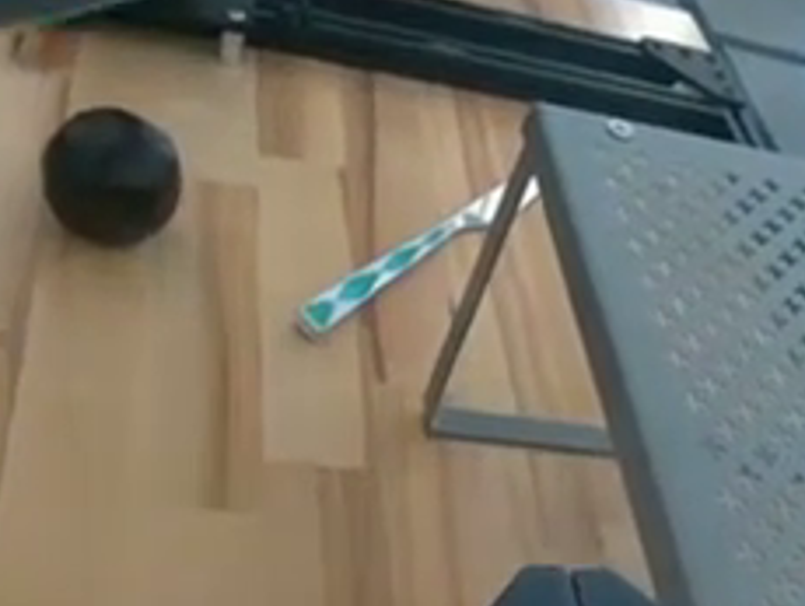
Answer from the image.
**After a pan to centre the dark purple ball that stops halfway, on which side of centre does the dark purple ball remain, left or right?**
left

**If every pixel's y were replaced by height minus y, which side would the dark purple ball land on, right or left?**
left

